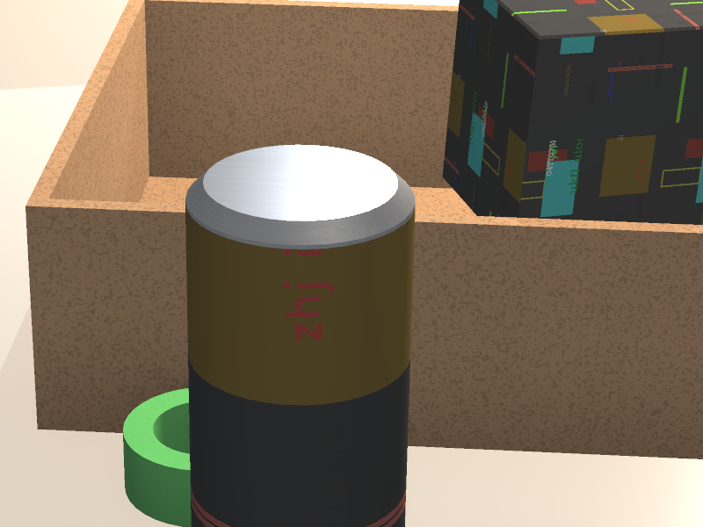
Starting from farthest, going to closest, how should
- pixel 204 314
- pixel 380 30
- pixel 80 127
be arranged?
pixel 380 30 > pixel 80 127 > pixel 204 314

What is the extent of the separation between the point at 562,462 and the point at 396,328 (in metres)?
0.17

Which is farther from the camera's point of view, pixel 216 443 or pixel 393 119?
pixel 393 119

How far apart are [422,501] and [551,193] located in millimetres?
110

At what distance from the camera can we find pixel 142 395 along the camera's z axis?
638 millimetres

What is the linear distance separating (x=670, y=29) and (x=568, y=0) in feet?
0.12

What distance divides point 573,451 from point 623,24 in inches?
5.19

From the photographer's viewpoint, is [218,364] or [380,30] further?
[380,30]

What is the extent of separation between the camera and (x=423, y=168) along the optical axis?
811 mm

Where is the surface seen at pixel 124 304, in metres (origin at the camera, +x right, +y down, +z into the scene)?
(-0.068, 0.012, 0.625)

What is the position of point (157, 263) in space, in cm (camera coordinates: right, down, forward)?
(-5.7, 0.0, 61.9)

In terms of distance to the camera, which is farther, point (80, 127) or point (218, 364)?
point (80, 127)

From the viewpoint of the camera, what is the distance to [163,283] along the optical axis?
62.1 cm

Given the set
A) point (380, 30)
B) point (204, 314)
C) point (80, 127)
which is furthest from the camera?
point (380, 30)

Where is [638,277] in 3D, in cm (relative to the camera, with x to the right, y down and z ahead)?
(8.4, 0.4, 61.1)

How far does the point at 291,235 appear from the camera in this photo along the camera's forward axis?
0.46 metres

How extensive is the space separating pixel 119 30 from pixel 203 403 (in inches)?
11.60

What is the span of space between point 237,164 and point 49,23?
0.52 meters

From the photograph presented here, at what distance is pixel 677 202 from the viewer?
674 millimetres

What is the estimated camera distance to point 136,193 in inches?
31.04

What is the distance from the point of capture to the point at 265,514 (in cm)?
49.1

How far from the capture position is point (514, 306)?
2.026ft

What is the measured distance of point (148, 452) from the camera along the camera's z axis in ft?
1.96
